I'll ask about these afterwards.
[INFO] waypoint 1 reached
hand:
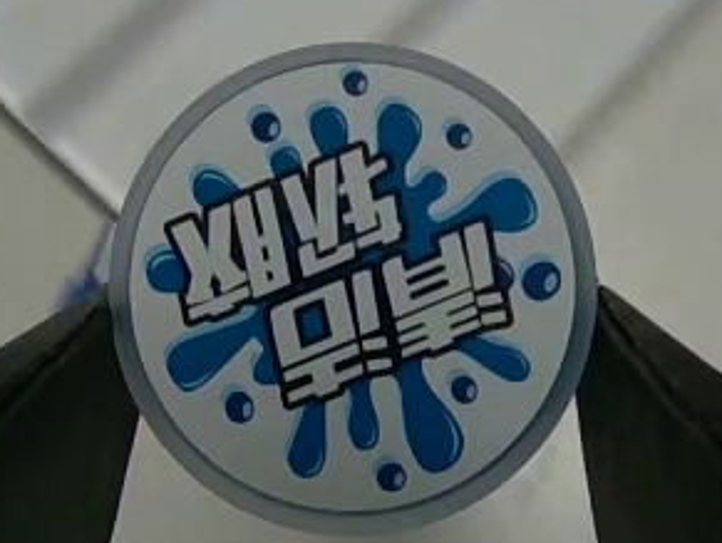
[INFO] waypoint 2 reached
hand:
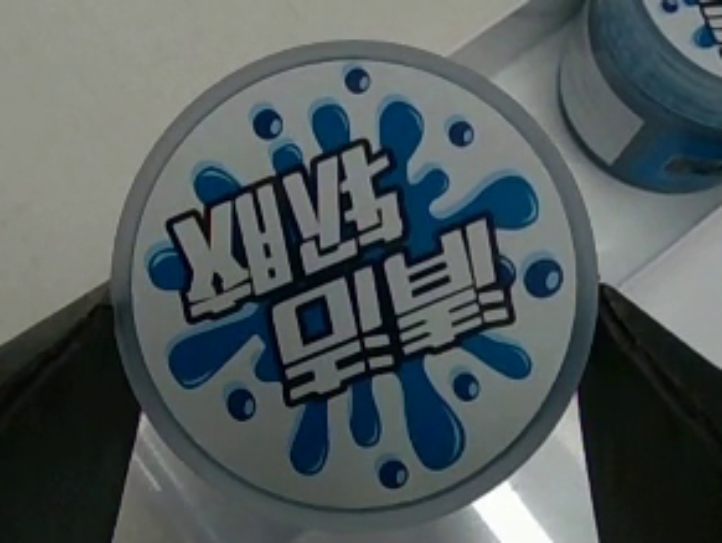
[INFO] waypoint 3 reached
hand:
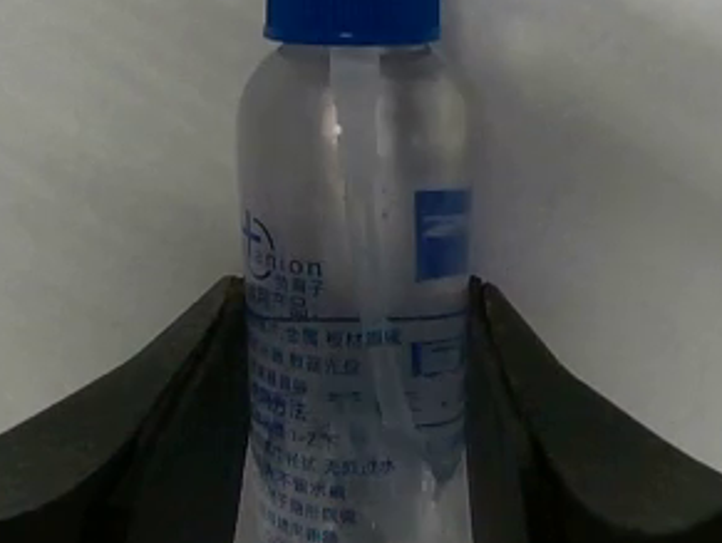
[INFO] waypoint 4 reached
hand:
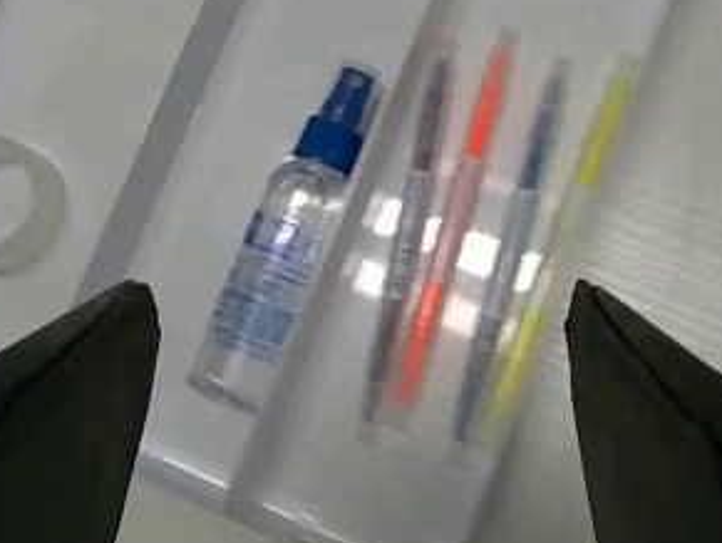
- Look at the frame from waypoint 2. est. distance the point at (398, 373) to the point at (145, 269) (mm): 36
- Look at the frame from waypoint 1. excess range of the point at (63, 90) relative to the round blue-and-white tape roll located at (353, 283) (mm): 266
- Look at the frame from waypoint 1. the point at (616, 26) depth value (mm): 385
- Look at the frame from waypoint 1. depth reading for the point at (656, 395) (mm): 100
